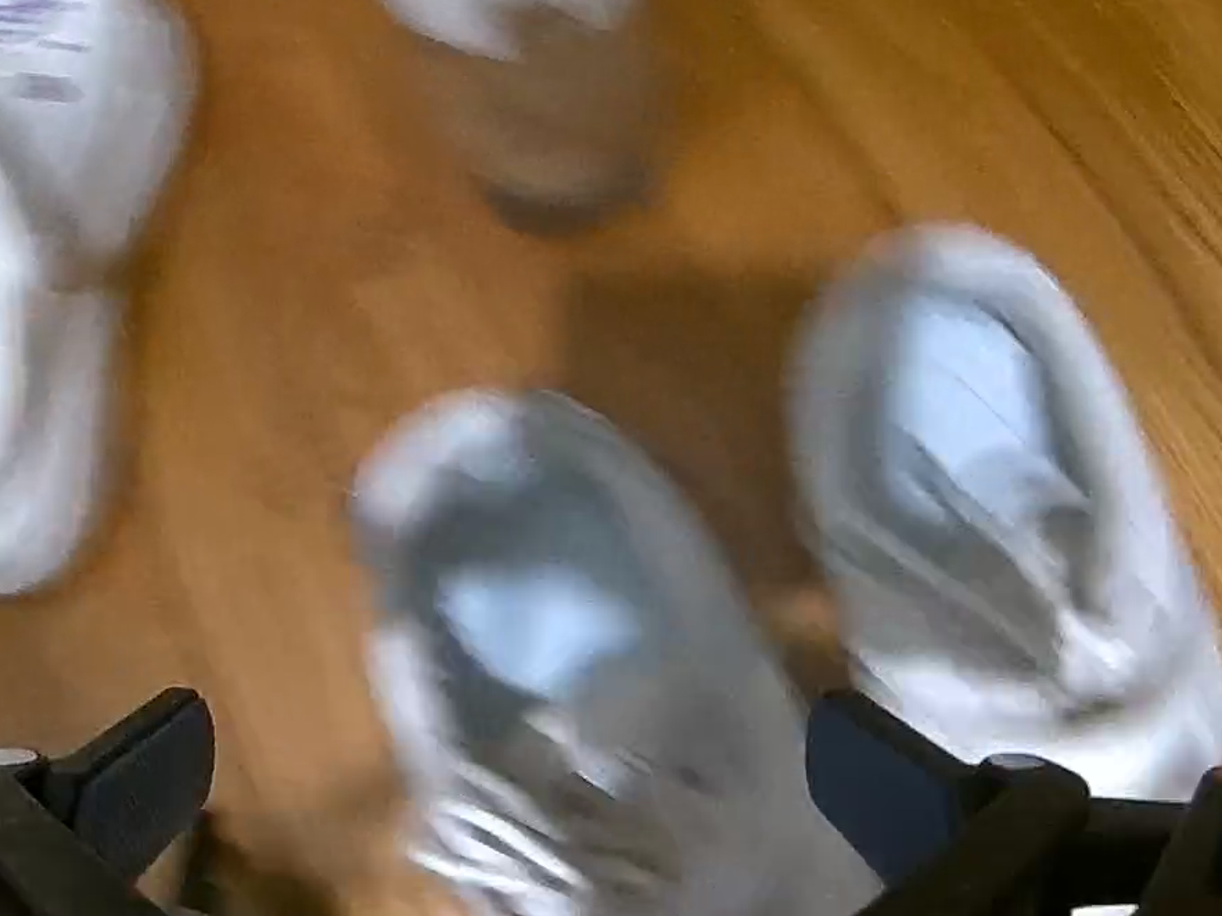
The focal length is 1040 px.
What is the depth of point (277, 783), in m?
0.316
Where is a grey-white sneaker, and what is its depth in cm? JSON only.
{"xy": [546, 798], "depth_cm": 22.5}
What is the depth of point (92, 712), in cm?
33.8
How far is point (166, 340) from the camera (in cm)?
36.6
